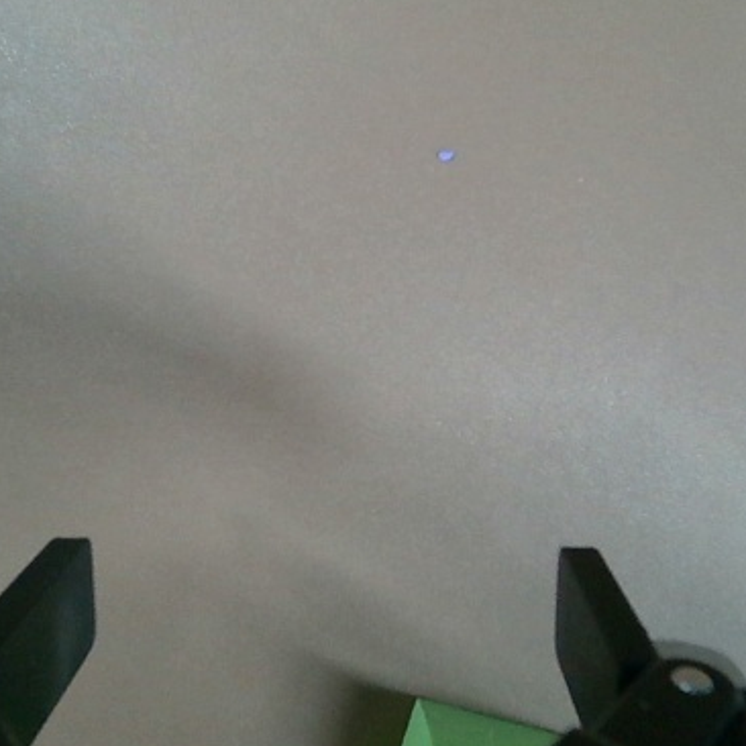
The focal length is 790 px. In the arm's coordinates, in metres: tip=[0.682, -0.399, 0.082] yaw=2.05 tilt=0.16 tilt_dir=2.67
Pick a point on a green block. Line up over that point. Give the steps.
Green block: at (447, 736)
Going straight down, the gripper lands at: (308, 485)
Gap right in the image ≈ 0.040 m
Gap up in the image ≈ -0.075 m
Image right, in the arm's axes = (cos(yaw), sin(yaw)) = (cos(2.05), sin(2.05)) = (-0.461, 0.887)
Image up, in the arm's axes = (-sin(yaw), cos(yaw)) = (-0.887, -0.461)
Move = gap right * image right + gap up * image up = 0.040 * (-0.461, 0.887) + (-0.075) * (-0.887, -0.461) = (0.048, 0.070) m
Goal = tip + move = (0.682, -0.399) + (0.048, 0.070) = (0.730, -0.329) m
Distance to move = sqrt(0.048^2 + 0.070^2) = 0.085 m
Lined up before moving (within 0.02 m)? 0.085 >= 0.02, so no
